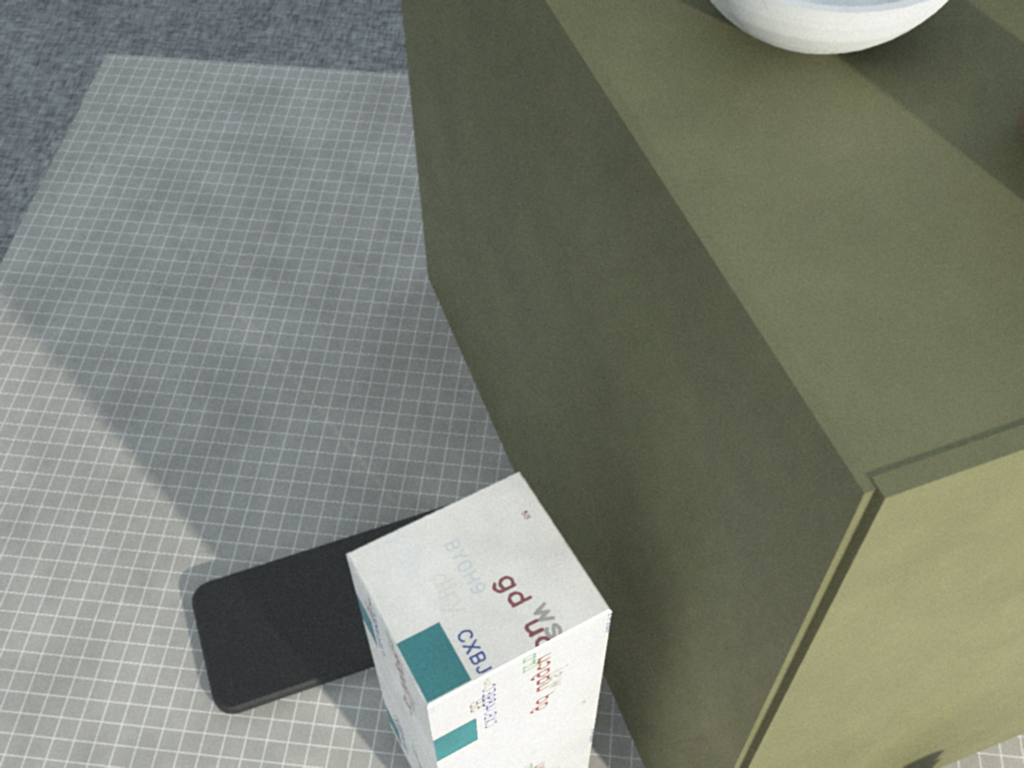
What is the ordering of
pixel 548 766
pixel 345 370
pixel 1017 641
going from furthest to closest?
pixel 345 370
pixel 548 766
pixel 1017 641

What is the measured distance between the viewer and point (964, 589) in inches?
13.55

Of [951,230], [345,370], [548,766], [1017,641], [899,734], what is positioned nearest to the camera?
[951,230]

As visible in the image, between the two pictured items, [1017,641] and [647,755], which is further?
[647,755]

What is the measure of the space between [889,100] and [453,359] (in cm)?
41.2

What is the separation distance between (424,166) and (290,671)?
29.1cm

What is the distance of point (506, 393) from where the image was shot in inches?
24.71

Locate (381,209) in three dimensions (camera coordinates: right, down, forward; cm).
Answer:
(-9.2, -12.3, 80.2)

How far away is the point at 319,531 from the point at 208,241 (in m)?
0.25

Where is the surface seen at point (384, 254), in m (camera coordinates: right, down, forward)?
(-0.087, -0.088, 0.777)

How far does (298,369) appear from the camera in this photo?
2.360 feet

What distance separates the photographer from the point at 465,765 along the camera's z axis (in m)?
0.46

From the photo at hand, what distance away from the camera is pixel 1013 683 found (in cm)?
47.6

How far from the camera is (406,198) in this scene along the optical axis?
0.81 metres

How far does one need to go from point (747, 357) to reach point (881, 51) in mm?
125

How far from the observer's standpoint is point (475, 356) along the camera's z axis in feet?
2.24

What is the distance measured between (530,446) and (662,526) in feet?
0.62

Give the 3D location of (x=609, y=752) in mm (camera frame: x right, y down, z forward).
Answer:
(49, 186, 575)

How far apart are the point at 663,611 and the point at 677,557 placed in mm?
47

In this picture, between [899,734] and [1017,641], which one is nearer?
[1017,641]

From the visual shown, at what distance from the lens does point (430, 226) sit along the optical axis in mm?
700

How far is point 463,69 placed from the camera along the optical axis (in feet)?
1.67
